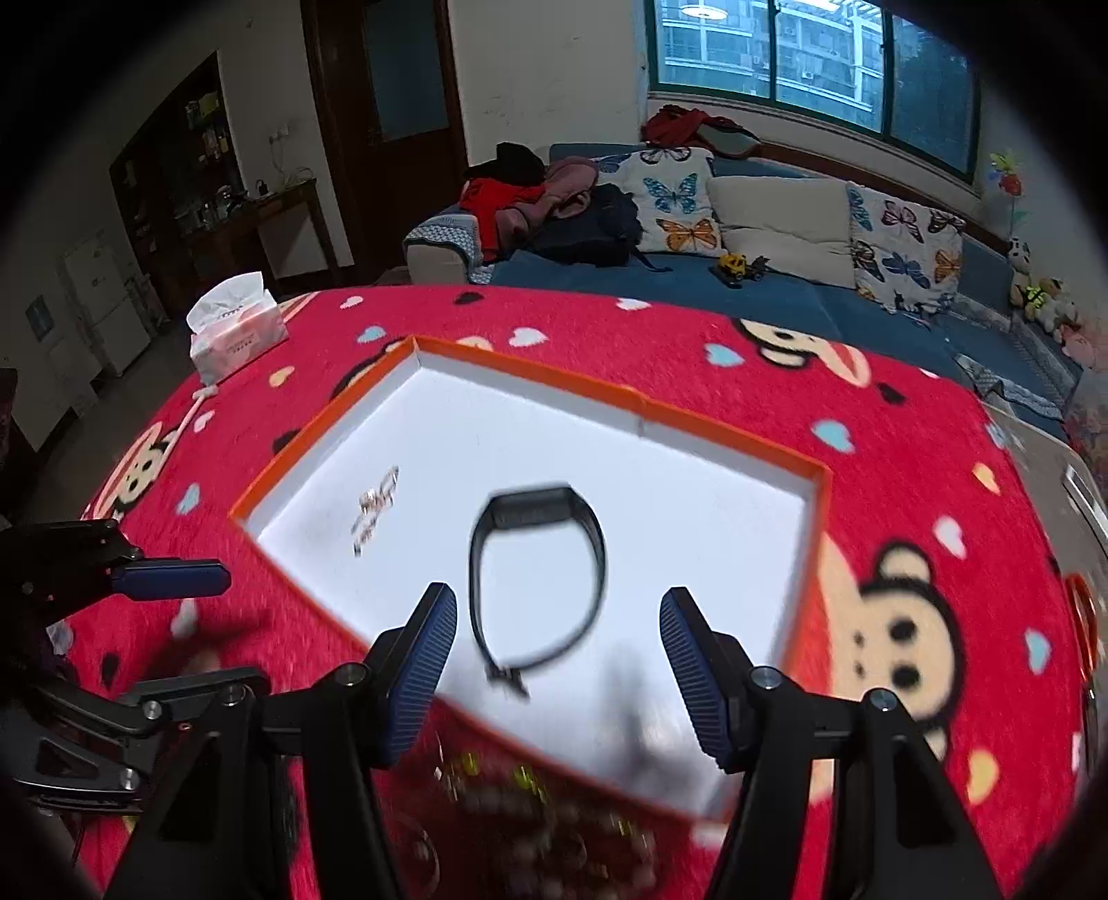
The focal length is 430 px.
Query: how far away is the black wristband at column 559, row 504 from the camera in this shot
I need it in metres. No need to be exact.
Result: Estimated at 0.21 m.
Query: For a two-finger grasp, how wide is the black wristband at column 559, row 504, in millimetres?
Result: I'd estimate 65 mm.
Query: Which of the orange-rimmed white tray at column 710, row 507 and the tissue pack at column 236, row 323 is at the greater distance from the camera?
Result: The tissue pack is the farther one.
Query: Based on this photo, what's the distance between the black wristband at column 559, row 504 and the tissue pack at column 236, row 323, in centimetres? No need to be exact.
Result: My estimate is 43 cm.
